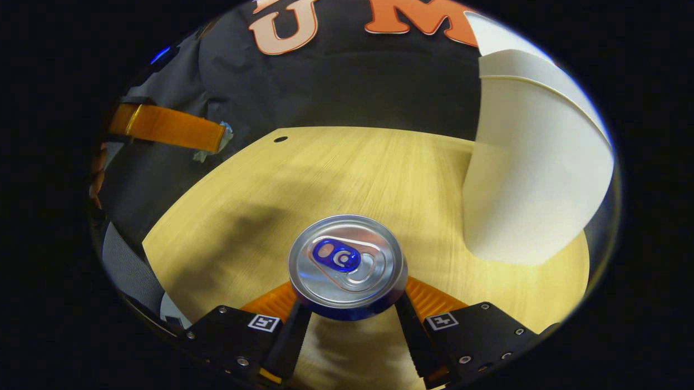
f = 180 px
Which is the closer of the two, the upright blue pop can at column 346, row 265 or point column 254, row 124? the upright blue pop can at column 346, row 265
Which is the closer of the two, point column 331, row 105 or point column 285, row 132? point column 331, row 105
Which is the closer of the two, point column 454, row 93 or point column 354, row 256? point column 354, row 256
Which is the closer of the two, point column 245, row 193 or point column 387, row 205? point column 387, row 205
